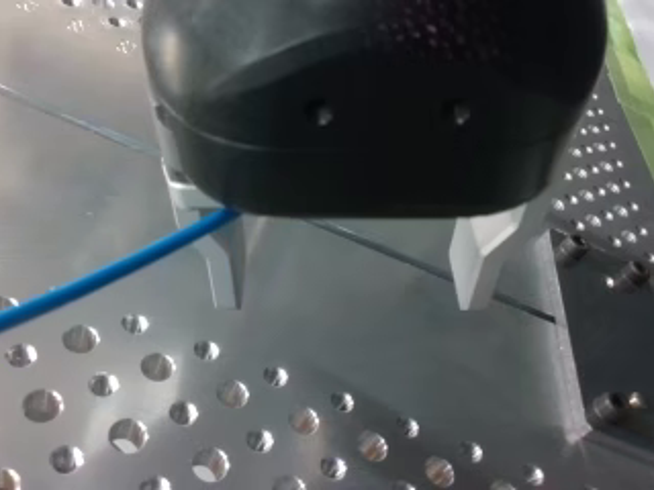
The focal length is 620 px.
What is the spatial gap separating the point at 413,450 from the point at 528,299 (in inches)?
3.66

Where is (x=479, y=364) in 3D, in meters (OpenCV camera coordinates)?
(0.049, 0.039, 0.203)

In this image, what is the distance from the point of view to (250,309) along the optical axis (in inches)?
7.12

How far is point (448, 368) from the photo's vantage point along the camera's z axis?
0.20 meters

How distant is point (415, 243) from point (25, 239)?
134 millimetres

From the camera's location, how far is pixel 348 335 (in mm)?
189

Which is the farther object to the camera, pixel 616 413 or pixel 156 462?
pixel 616 413

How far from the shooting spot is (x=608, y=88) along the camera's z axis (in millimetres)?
439

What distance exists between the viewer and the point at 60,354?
0.15 metres

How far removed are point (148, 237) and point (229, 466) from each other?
7.4 cm

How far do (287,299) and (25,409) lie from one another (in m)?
0.08

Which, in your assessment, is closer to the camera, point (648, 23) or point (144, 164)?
point (144, 164)

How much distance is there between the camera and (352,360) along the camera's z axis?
0.18 meters

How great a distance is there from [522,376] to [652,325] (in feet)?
0.26

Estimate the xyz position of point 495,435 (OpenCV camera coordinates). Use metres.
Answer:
(0.050, 0.057, 0.184)

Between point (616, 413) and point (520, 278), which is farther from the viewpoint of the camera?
point (520, 278)

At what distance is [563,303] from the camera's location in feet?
0.78

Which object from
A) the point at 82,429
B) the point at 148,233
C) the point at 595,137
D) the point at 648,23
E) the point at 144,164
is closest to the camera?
the point at 82,429

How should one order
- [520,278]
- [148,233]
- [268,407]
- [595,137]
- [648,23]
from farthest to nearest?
[648,23], [595,137], [520,278], [148,233], [268,407]

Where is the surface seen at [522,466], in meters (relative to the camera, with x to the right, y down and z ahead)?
(0.056, 0.064, 0.180)

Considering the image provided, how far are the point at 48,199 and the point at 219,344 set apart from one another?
67mm

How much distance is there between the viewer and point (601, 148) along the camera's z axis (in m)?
0.36

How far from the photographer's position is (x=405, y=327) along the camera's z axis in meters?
0.20
